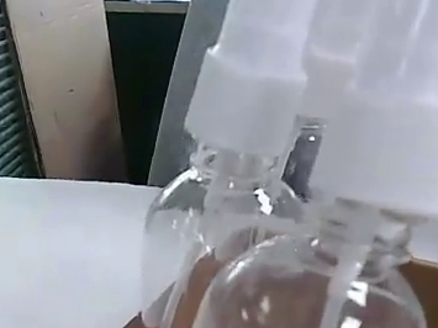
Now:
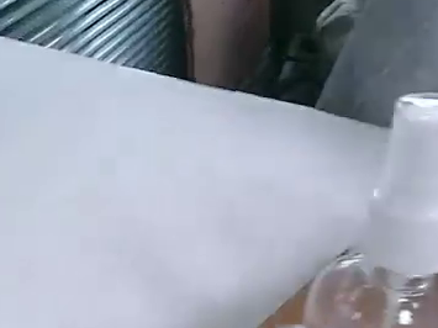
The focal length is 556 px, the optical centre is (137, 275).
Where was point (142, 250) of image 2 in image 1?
out of view
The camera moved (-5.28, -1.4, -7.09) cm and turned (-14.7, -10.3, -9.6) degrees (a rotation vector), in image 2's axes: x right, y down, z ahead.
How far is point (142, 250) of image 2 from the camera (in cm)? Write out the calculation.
Same point in image 1: out of view, so can't triangulate
Depth by eye ≈ 28.6 cm
